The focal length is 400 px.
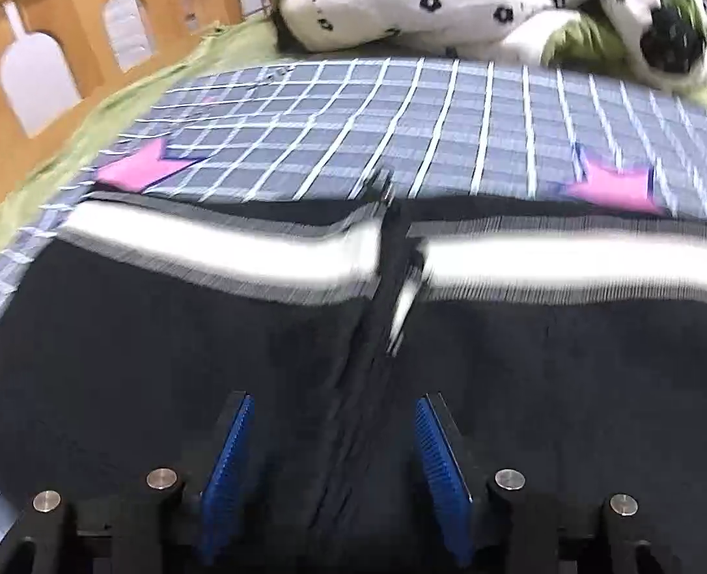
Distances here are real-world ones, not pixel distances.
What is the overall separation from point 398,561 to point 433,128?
1.118 ft

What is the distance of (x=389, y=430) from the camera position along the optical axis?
0.153 metres

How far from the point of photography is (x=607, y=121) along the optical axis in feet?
1.085

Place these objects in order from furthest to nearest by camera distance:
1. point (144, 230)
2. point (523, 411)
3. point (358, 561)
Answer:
point (144, 230) > point (523, 411) > point (358, 561)

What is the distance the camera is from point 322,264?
0.212 metres

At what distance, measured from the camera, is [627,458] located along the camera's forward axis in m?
0.120

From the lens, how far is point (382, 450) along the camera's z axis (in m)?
0.147

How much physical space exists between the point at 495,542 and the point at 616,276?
180mm

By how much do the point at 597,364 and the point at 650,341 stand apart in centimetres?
3.5

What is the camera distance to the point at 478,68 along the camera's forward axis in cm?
41.7

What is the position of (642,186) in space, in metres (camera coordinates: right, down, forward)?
(0.241, -0.085, 0.263)

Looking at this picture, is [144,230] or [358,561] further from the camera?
[144,230]

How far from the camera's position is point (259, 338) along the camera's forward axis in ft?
0.615

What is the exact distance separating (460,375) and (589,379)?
0.060 m

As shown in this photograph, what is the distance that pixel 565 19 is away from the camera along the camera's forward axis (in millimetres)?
376

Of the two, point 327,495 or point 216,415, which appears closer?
point 327,495

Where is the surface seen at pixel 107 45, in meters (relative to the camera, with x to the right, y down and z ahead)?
(-0.459, -0.465, 0.551)

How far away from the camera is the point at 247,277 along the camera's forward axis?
0.213 metres

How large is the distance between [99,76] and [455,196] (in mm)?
702

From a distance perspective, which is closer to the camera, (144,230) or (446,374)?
(446,374)

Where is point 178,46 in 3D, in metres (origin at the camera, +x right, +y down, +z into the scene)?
(-0.396, -0.562, 0.741)

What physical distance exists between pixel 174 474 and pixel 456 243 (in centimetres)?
18.5

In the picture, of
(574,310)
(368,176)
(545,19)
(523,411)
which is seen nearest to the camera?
(523,411)
